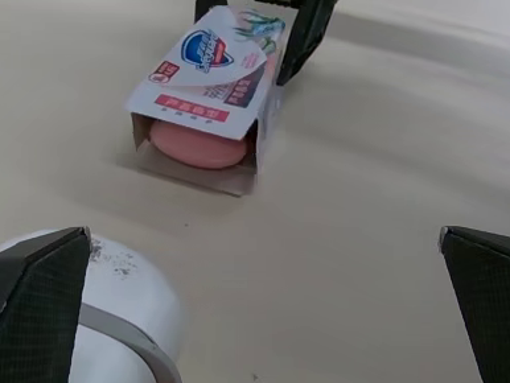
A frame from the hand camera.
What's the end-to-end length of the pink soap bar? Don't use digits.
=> four centimetres
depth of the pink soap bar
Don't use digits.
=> twenty-four centimetres
